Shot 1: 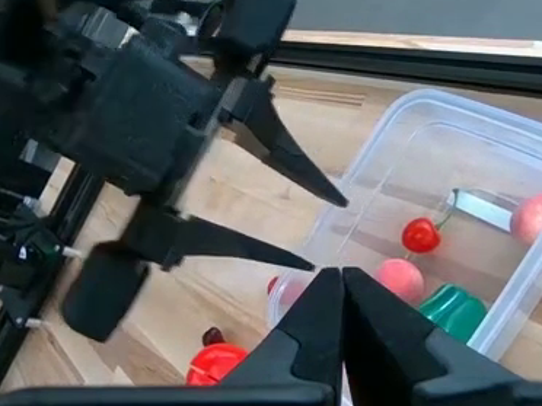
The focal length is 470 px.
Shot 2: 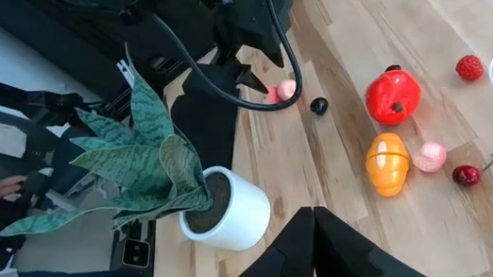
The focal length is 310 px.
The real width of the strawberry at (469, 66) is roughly 1 inch.
